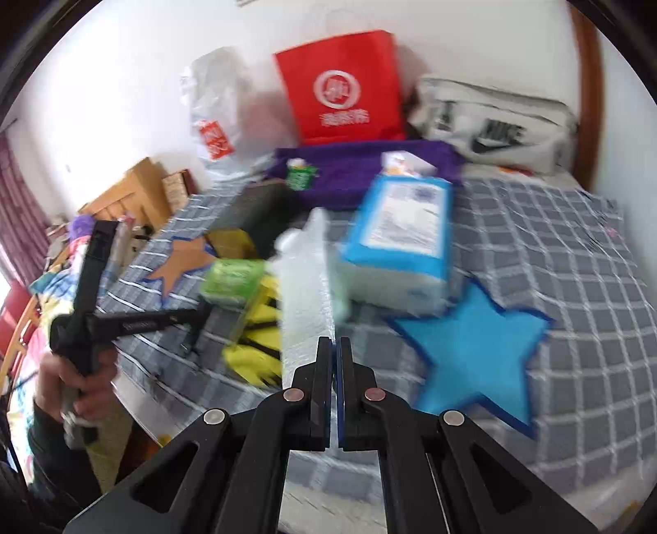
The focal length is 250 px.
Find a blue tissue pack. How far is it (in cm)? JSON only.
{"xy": [395, 253], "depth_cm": 20.3}
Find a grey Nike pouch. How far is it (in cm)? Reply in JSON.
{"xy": [493, 127], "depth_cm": 33.3}
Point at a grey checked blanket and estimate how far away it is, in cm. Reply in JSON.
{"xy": [550, 251], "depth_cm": 22.3}
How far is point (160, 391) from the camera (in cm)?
21.4
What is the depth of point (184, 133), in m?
0.67
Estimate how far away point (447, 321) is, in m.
0.21
